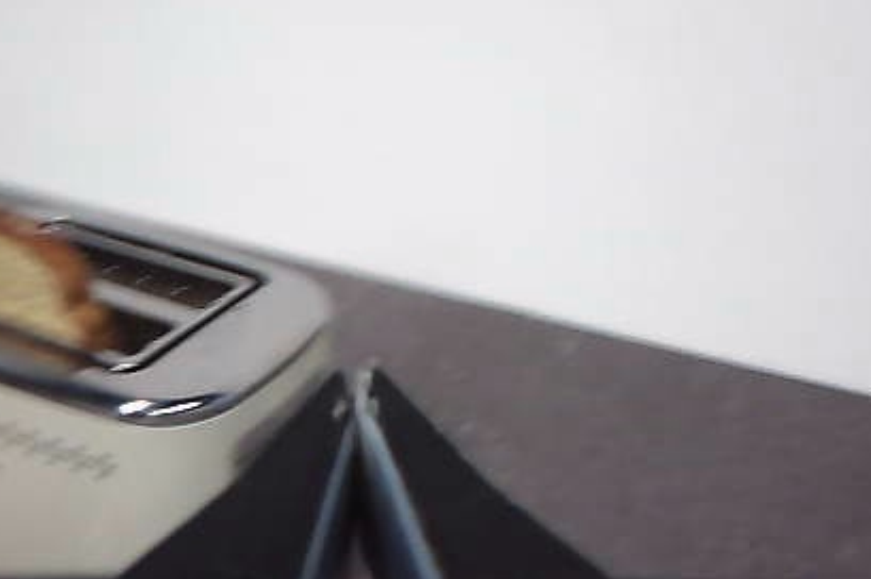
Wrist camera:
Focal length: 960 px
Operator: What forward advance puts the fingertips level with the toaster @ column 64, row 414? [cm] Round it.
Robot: Around 25 cm.
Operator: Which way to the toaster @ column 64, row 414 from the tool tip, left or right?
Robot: Left.
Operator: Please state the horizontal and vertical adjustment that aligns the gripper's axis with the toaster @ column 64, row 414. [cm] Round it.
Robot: Left: 13 cm / down: 16 cm.
